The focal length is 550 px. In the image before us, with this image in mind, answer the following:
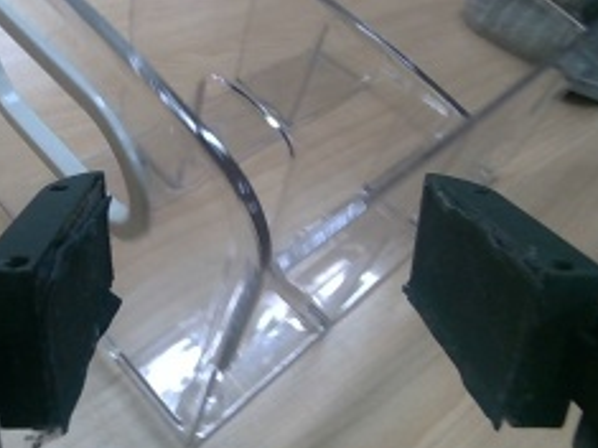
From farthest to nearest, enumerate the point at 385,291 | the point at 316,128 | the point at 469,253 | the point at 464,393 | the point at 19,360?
the point at 316,128
the point at 385,291
the point at 464,393
the point at 469,253
the point at 19,360

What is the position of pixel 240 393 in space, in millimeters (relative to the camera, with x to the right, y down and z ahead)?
(-23, 66, 215)

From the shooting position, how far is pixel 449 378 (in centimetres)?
24.3

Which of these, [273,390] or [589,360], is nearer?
[589,360]

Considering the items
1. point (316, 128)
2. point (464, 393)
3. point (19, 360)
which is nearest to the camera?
point (19, 360)

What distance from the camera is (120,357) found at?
210mm

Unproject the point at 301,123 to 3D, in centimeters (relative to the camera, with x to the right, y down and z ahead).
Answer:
(0.1, -5.8, 32.1)

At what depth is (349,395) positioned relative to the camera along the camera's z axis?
0.743 feet

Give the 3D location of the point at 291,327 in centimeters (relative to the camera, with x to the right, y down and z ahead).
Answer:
(-0.4, 4.4, 23.8)

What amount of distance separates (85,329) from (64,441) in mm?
126

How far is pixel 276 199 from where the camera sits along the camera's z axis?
0.283 m

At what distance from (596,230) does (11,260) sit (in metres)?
0.323

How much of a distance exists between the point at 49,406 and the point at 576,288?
74mm

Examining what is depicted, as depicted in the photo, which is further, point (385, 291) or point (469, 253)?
point (385, 291)

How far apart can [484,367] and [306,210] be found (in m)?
0.199

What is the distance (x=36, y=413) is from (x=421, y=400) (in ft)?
0.611

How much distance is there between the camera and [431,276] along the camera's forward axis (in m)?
0.104

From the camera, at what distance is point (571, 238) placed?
31.5 centimetres

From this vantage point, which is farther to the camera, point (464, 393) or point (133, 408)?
point (464, 393)

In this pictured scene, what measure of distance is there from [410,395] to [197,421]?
0.091 metres

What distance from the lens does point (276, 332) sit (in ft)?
0.766

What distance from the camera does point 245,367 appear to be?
22.2cm

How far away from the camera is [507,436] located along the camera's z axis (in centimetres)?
23.4
